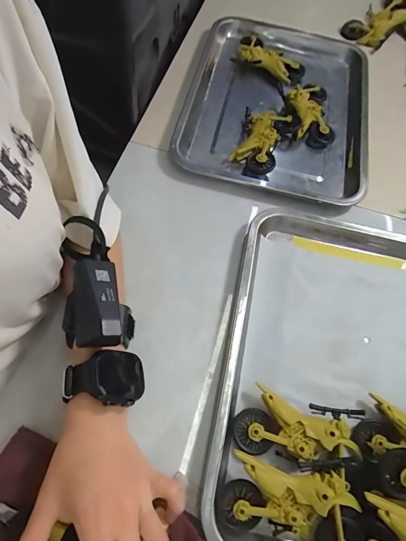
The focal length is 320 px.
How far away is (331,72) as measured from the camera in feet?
1.747

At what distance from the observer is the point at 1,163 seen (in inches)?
7.59

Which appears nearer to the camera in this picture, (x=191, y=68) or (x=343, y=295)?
(x=343, y=295)

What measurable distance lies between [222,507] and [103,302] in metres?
0.196

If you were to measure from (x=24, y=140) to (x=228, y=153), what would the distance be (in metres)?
0.290

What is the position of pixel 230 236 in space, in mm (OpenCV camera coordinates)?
(34, -42, 405)

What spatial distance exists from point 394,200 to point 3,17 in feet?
1.559

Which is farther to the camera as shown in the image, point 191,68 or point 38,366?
point 191,68

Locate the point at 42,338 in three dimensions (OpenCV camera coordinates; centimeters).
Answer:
(-15.8, 6.7, 31.4)

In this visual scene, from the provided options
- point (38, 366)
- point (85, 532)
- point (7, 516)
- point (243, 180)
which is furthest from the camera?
point (243, 180)

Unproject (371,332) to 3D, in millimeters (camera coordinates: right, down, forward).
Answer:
(181, 66, 347)

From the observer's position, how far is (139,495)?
0.245 meters

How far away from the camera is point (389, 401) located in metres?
0.310

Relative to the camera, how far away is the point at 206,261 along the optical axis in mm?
393

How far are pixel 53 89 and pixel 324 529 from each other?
0.401 meters

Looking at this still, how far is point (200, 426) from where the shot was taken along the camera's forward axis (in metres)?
0.310

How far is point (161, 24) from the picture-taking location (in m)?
0.482

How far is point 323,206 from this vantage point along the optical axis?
0.412 metres

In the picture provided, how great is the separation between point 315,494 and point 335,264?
237mm

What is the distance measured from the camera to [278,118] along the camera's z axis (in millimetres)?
453

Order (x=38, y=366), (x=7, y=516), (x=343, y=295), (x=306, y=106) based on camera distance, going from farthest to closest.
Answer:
(x=306, y=106)
(x=343, y=295)
(x=38, y=366)
(x=7, y=516)

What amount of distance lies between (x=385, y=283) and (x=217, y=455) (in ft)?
0.876

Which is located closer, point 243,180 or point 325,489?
point 325,489
